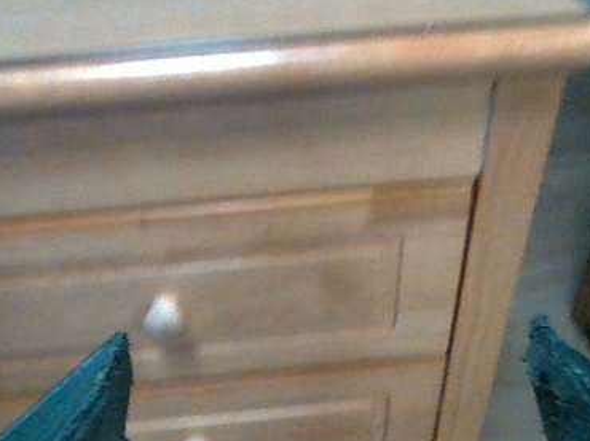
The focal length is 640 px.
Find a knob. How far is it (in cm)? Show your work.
Pixel: (163, 322)
Edges: (163, 295), (163, 338)
Size in the image = 338 - 295 = 43 px
Real size ≈ 2.9 cm
Distance from the camera = focal length · real size / size in the image = 640 · 2.9 / 43 = 43.2 cm
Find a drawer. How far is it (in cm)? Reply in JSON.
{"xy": [308, 279], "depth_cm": 40.4}
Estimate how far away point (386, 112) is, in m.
0.338
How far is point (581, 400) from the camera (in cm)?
8.2
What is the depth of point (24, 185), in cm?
34.5
